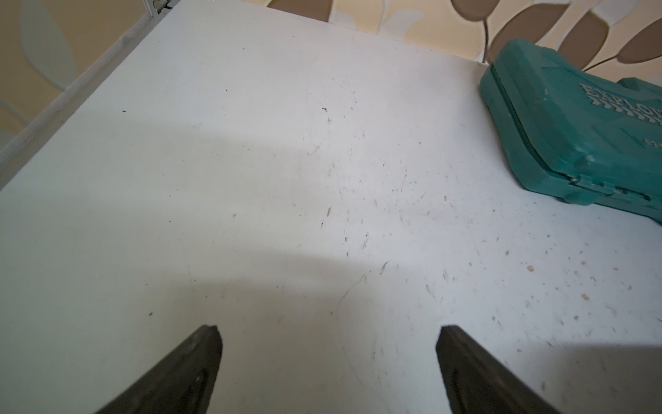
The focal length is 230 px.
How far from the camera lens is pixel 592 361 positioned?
155 millimetres

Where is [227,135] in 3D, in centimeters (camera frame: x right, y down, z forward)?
(-8.5, -5.5, 19.3)

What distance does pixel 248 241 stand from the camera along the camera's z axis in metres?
0.152

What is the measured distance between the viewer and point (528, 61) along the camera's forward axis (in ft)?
0.814

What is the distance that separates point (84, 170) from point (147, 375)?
15.8 cm

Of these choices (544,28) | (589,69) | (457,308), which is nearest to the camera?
(457,308)

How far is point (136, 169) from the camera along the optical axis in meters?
0.163

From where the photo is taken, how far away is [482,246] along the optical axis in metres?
0.185

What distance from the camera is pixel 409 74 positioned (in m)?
0.300

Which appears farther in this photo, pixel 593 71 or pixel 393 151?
pixel 593 71

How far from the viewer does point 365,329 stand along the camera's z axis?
0.139 m

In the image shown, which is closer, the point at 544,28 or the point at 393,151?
the point at 393,151

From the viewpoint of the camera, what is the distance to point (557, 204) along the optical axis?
0.749ft

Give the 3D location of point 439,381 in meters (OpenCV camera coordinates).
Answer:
(0.063, 0.094, 0.132)

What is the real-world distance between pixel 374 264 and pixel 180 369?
0.386 ft

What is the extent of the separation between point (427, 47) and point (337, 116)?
0.264 m

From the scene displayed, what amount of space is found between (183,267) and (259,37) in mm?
265

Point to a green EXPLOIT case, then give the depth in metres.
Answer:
(573, 143), 0.188 metres
